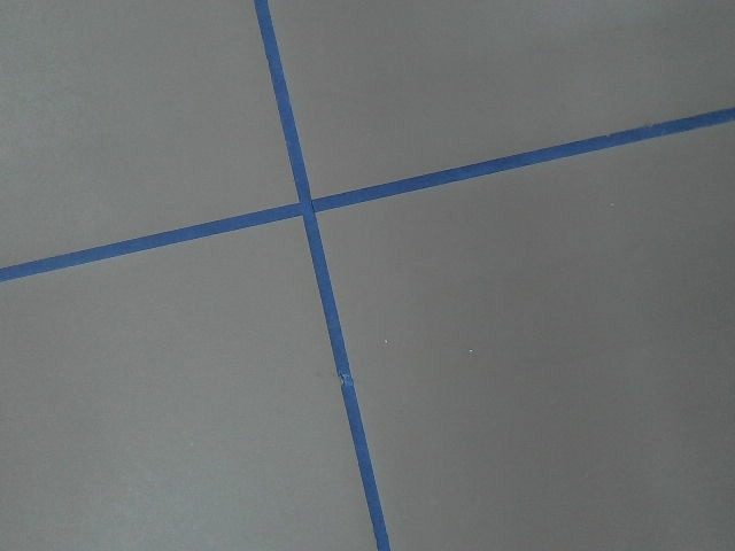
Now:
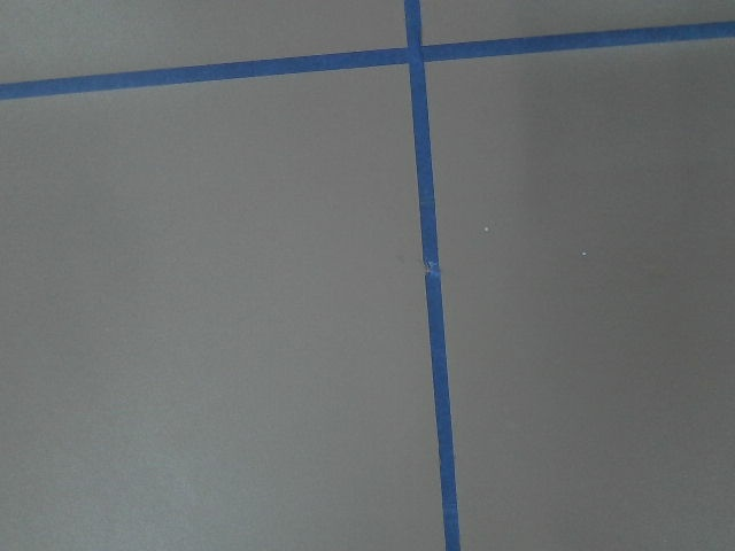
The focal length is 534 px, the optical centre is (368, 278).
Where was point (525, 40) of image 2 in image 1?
[395, 184]
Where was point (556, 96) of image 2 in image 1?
[428, 226]
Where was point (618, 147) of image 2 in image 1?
[485, 260]
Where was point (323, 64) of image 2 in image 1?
[231, 225]
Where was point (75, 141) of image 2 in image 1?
[33, 314]
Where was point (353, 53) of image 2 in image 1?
[255, 213]
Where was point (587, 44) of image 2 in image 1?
[447, 180]
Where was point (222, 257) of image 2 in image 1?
[168, 394]
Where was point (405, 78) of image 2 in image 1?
[301, 228]
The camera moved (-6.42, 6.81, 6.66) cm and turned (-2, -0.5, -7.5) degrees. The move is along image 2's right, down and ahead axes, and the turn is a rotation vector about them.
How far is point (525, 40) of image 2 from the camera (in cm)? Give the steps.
In image 1: (395, 184)
Lens distortion: small
Corrected for the turn = (395, 184) rotated by (2, 0.5, 7.5) degrees = (413, 169)
Shift in y = 169 - 40 = 129 px
Pixels from centre = 169 - 278 = -109 px
Depth = (focal length * move down - pixels from centre * move ahead) / shift = (534 * 6.81 - (-109) * 6.66) / 129 = (3636.54 - (-725.94)) / 129 = 4362.48 / 129 = 33.8 cm
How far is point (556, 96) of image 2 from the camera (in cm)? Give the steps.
In image 1: (428, 226)
Lens distortion: small
Corrected for the turn = (428, 226) rotated by (2, 0.5, 7.5) degrees = (440, 216)
Shift in y = 216 - 96 = 120 px
Pixels from centre = 216 - 278 = -62 px
Depth = (focal length * move down - pixels from centre * move ahead) / shift = (534 * 6.81 - (-62) * 6.66) / 120 = (3636.54 - (-412.92)) / 120 = 4049.46 / 120 = 33.7 cm
